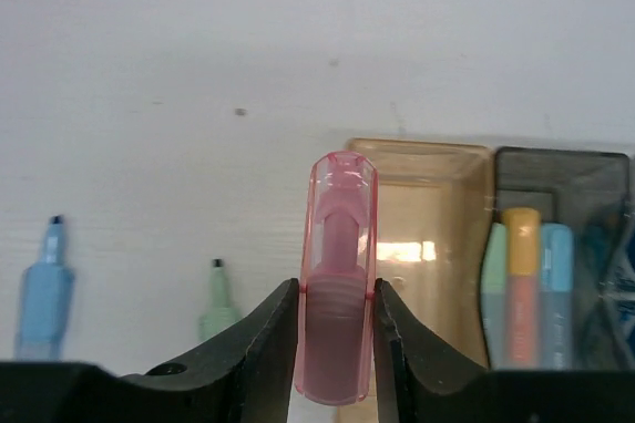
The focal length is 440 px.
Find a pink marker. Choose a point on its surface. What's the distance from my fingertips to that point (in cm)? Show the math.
Where the fingertips would meet: at (336, 291), depth ≈ 14.9 cm
Pink marker: at (338, 208), depth ≈ 13.8 cm
Forward = object depth − fingertip depth = 13.8 − 14.9 = -1.1 cm
Right of the fingertips ≈ 0.1 cm
Down from the fingertips ≈ -2.8 cm
Total distance = √(forward² + right² + down²) = √((-1.1)² + 0.1² + (-2.8)²) = 3.0 cm
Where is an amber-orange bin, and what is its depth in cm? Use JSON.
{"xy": [432, 208], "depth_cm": 29.6}
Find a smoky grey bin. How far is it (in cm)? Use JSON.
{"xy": [554, 175], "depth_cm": 24.5}
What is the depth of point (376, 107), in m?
0.299
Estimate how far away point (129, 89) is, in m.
0.289
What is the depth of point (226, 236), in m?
0.287
